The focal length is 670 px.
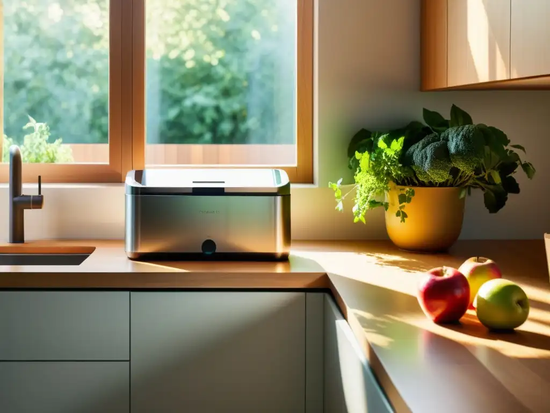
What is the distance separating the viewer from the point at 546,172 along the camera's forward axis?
2320mm

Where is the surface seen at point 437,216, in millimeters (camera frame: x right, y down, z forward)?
(476, 31, 1962)

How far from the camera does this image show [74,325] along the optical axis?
1.67 m

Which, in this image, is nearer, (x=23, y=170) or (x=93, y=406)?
(x=93, y=406)

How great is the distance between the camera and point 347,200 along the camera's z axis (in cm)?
229

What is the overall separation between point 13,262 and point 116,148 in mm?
528

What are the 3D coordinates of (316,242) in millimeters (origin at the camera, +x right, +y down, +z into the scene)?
(139, 119, 2230)

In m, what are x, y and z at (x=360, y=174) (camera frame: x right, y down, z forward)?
(0.25, -0.09, 1.98)

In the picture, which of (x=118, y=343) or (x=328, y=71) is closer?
(x=118, y=343)

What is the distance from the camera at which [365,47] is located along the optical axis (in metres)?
2.28

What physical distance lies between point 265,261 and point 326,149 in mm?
594

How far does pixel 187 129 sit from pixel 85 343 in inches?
38.0

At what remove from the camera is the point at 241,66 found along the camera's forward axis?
2.39 m

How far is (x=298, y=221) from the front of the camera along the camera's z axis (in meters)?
2.29

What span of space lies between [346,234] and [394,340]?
1183 millimetres

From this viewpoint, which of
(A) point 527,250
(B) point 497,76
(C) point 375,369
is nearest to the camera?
(C) point 375,369

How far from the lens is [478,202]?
2326mm

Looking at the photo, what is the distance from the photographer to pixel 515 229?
234cm

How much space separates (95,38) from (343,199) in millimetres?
1041

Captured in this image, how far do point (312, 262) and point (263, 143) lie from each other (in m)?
0.70

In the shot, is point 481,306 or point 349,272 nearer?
point 481,306

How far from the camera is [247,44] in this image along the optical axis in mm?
2383

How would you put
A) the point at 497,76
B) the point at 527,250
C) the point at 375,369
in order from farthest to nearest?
the point at 527,250
the point at 497,76
the point at 375,369
